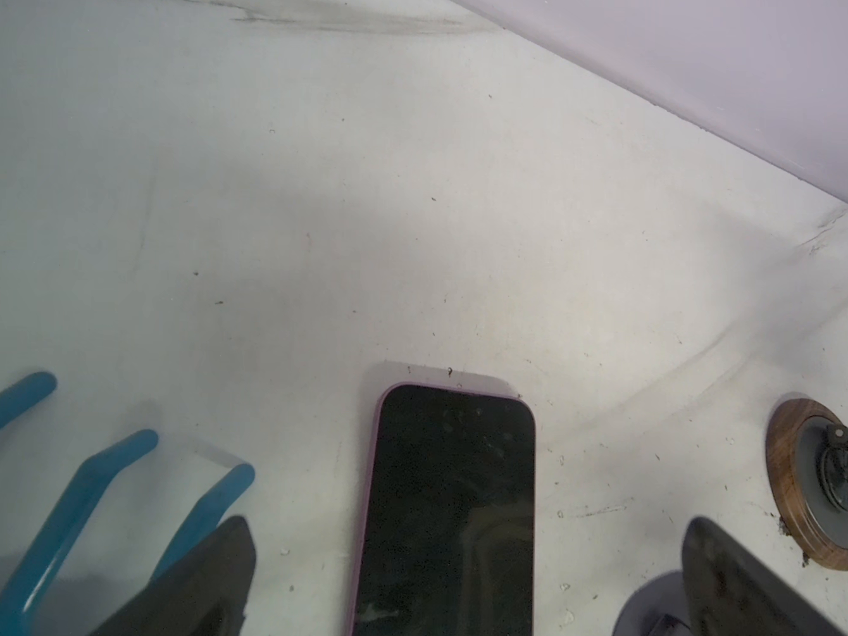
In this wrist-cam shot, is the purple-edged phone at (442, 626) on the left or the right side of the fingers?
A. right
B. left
B
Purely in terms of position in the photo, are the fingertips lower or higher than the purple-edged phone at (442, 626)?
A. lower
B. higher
B
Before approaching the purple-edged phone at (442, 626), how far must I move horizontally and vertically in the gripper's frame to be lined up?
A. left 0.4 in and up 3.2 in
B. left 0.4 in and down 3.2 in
B
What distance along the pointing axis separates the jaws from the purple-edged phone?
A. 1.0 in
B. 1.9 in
A
